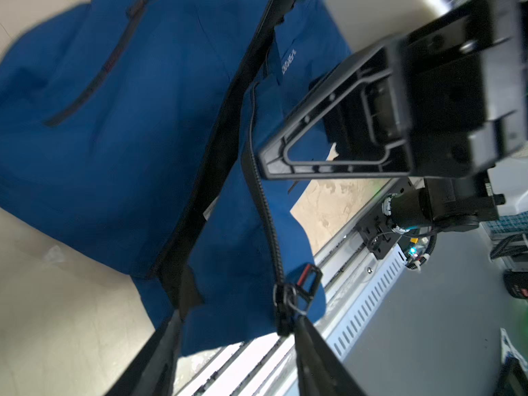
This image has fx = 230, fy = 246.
[request] Please give the horizontal and the vertical move that line up the jaws with the slider at pixel (286, 304). (Unit: m)
[reply] Right 0.022 m, up 0.008 m
